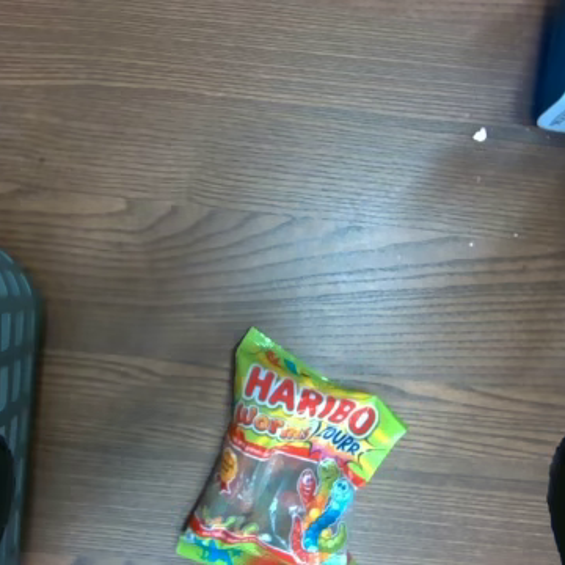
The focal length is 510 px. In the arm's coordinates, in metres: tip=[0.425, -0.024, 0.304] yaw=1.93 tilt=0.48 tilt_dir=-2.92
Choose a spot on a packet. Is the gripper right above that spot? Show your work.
Packet: pixel (314, 432)
Spot straight below the gripper: (247, 334)
Gap right in the image ~ 0.050 m
Gap up in the image ~ -0.070 m
Image right, in the arm's axes = (cos(yaw), sin(yaw)) = (cos(1.93), sin(1.93)) = (-0.352, 0.936)
Image up, in the arm's axes = (-sin(yaw), cos(yaw)) = (-0.936, -0.352)
Move = gap right * image right + gap up * image up = 0.050 * (-0.352, 0.936) + (-0.070) * (-0.936, -0.352) = (0.048, 0.071) m
New position = tip + move = (0.425, -0.024) + (0.048, 0.071) = (0.473, 0.047) m
Distance to move = sqrt(0.048**2 + 0.071**2) = 0.086 m
Lined up (within 0.02 m)? 0.086 >= 0.02, so no
